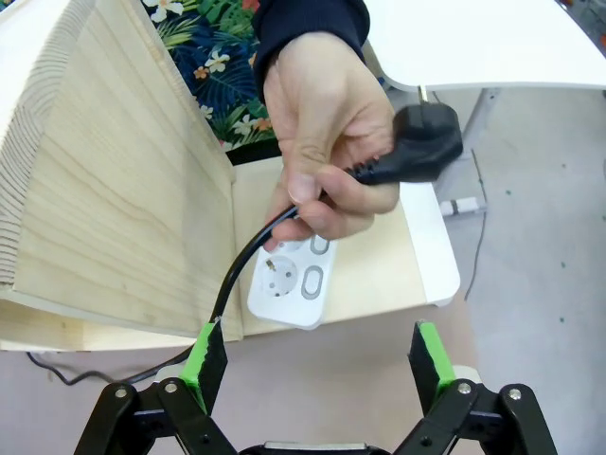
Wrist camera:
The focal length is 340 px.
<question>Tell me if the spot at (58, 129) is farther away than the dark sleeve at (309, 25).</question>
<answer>nope</answer>
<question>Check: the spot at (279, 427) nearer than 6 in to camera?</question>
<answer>nope</answer>
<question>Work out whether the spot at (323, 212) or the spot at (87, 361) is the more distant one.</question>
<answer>The spot at (87, 361) is deeper.</answer>
